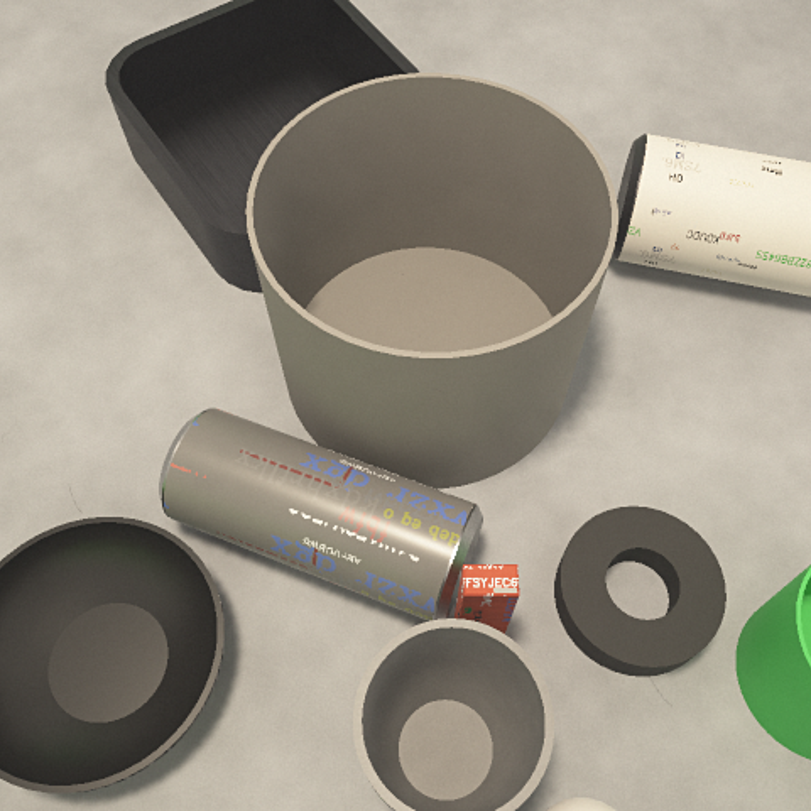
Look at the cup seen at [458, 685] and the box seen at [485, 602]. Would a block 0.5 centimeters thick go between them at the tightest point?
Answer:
Yep.
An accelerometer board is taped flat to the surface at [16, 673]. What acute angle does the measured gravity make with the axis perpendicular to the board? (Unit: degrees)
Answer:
33
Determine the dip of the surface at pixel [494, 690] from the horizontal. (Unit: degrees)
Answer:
78
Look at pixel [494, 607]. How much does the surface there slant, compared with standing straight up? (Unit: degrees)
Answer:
0
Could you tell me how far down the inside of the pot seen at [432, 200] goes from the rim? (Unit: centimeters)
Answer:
11.6
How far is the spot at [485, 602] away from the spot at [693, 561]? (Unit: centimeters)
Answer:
11.1
